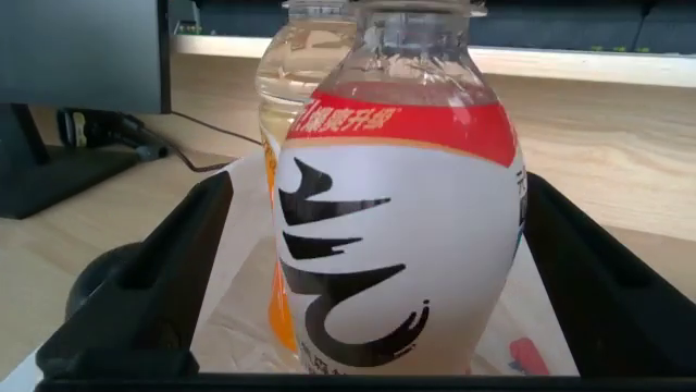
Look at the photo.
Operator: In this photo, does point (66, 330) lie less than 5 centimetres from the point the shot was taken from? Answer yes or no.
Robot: no
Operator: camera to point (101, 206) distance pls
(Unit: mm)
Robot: 393 millimetres
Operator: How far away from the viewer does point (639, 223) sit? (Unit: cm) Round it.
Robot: 38 centimetres
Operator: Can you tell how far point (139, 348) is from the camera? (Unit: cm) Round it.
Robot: 6 centimetres
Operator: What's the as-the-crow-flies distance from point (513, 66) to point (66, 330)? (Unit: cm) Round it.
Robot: 29 centimetres
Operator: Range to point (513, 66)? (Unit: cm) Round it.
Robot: 27 centimetres
